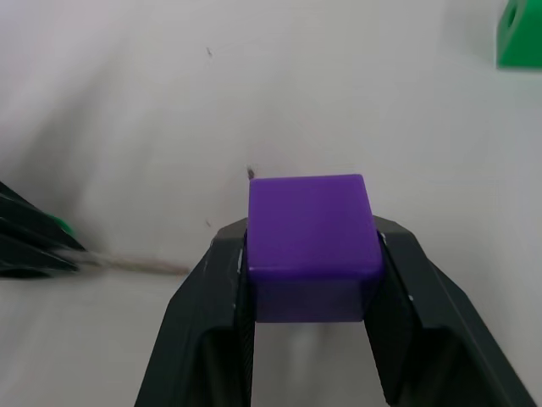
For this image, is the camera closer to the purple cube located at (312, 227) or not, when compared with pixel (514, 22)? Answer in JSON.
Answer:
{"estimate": true}
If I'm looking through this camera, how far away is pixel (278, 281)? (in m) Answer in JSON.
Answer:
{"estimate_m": 0.069}
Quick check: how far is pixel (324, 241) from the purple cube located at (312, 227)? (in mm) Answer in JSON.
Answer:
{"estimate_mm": 4}
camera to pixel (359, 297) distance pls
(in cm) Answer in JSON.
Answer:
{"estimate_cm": 7.4}
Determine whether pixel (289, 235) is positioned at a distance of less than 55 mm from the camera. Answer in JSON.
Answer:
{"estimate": false}
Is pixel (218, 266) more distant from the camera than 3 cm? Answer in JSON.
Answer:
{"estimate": true}
